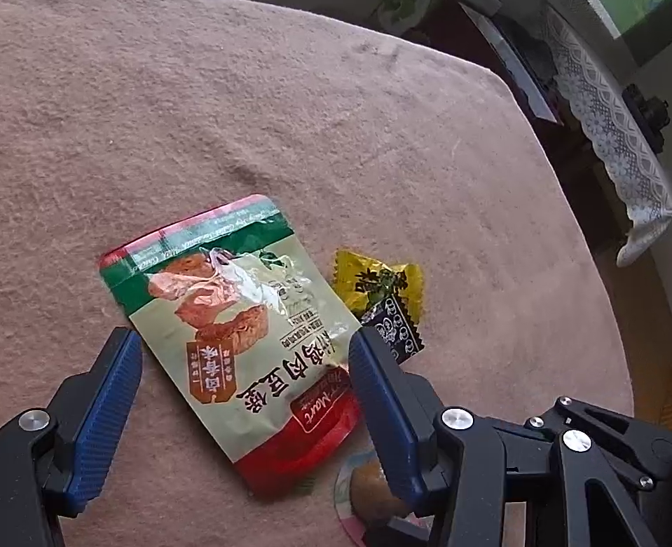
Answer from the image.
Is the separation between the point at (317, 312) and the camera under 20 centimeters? yes
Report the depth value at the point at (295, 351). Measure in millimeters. 139 millimeters
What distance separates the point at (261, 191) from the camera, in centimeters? 17.6 centimeters
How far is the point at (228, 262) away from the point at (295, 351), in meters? 0.040 meters
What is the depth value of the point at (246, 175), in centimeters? 17.4 centimeters
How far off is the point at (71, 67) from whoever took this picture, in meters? 0.140 meters
